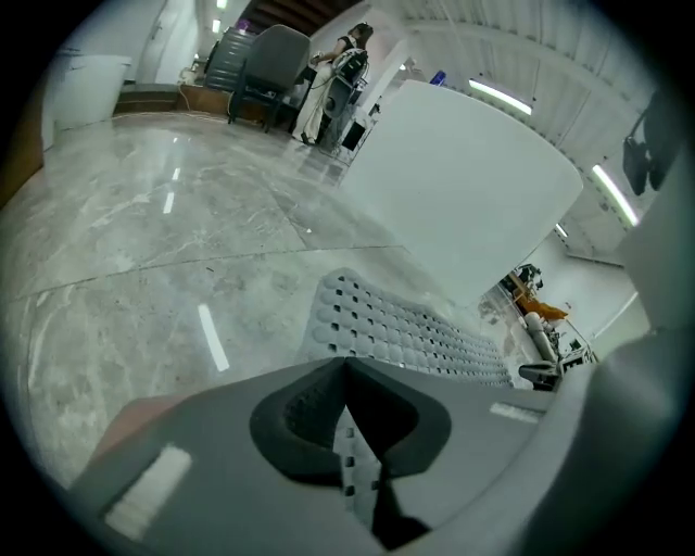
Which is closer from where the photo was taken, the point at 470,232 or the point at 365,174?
the point at 470,232

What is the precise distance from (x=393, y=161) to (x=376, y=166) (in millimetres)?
77

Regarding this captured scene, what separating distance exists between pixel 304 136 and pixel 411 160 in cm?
151.5

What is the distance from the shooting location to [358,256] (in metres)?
0.370

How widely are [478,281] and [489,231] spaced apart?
0.527 ft

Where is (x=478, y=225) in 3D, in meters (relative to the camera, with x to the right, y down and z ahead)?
(0.394, -0.156, 0.403)

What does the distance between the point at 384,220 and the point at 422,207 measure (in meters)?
0.151

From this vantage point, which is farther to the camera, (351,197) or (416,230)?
(351,197)

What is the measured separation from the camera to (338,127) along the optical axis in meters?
1.920

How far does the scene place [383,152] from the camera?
1.778ft

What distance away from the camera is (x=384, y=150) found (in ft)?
1.761

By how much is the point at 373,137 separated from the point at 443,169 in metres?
0.336

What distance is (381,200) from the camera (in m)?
0.595

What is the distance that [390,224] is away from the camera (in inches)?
23.33

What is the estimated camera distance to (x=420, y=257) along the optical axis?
541 mm

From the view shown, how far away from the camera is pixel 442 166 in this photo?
423 millimetres

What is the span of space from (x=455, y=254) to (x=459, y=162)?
295mm

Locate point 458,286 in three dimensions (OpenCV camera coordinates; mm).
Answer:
(370, 29, 482)

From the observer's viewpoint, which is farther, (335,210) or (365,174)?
(365,174)

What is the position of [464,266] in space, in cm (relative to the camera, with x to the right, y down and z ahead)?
(37.6, -3.4, 46.1)

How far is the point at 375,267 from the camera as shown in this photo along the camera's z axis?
0.373 meters
